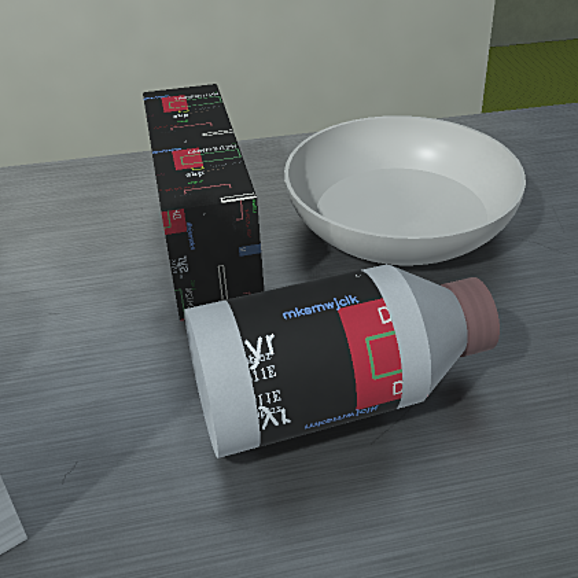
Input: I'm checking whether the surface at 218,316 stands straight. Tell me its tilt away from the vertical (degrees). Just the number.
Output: 84
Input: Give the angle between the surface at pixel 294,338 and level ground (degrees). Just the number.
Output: 29
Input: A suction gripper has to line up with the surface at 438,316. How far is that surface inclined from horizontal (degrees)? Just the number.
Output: 48
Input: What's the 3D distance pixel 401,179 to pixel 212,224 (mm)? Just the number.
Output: 153
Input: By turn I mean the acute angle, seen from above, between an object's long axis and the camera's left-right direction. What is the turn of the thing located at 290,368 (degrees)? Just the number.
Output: 17
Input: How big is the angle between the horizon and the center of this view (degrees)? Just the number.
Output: 39
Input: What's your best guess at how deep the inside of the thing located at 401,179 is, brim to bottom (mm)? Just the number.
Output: 26
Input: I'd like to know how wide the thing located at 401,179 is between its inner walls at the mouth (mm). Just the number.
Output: 121
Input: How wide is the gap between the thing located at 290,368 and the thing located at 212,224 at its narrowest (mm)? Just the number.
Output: 37
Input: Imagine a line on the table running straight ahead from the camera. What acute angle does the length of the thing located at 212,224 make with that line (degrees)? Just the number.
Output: 11
